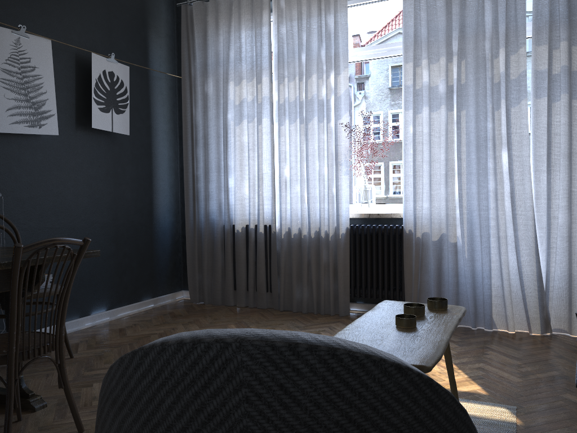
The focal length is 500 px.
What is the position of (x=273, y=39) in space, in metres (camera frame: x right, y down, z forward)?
(-0.13, -1.57, 4.26)

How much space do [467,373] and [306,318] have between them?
157 centimetres

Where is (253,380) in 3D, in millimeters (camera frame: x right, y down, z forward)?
(-32, 141, 452)

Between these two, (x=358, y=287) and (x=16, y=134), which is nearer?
(x=16, y=134)

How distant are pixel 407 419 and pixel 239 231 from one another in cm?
401

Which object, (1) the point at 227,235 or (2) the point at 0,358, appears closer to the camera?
(2) the point at 0,358

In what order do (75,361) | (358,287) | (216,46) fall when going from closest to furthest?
(75,361) → (358,287) → (216,46)

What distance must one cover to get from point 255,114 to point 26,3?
1877 millimetres

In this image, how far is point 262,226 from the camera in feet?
14.3

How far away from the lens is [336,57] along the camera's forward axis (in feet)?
13.1

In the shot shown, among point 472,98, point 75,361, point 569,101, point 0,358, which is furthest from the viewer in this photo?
point 472,98

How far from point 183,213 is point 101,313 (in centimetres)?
133

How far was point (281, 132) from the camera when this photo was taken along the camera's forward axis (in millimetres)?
4206

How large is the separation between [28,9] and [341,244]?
2812 mm

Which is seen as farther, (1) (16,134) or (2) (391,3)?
(2) (391,3)

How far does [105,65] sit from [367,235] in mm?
2457

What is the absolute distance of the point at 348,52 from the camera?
400 cm

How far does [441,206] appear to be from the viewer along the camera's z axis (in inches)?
147

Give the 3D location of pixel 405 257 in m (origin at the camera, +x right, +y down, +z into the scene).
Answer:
(0.91, 0.25, 3.87)

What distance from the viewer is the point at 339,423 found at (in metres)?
0.46

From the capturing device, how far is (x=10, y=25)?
10.4 feet

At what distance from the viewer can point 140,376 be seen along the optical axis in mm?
502

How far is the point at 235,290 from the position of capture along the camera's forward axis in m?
4.54
